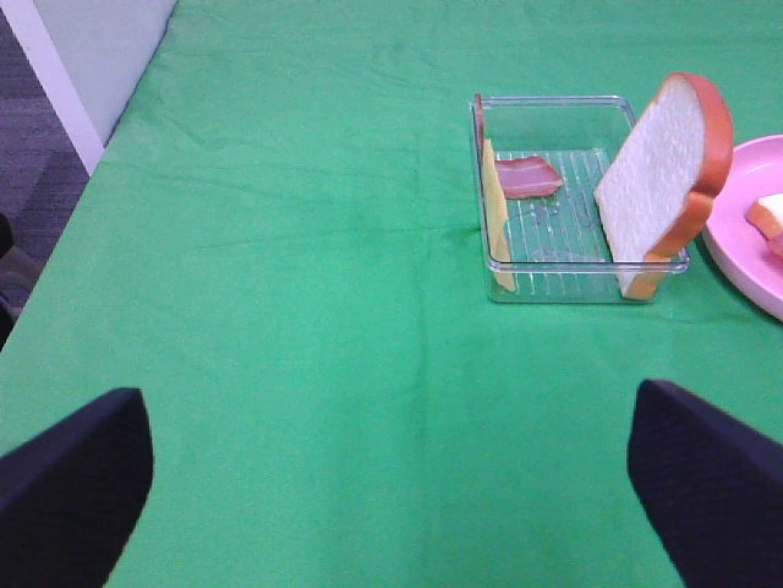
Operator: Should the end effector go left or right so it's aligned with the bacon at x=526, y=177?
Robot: right
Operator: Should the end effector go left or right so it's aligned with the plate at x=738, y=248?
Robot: right
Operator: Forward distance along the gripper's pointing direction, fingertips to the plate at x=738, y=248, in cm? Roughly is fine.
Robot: 33 cm
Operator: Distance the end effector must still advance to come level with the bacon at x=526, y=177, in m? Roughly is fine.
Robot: 0.41 m
